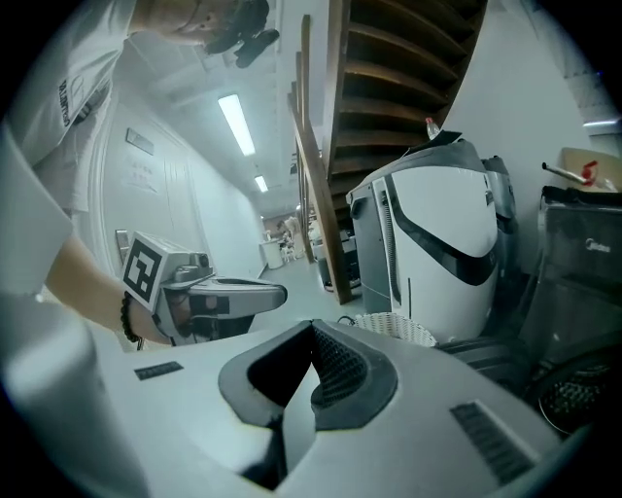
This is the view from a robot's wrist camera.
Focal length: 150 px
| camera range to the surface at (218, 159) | 76.0 in |
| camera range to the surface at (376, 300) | 30.8 in |
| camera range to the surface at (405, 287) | 21.6 in |
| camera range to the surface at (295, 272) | 119.1 in |
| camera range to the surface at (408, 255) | 20.1 in |
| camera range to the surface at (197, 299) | 4.8 in |
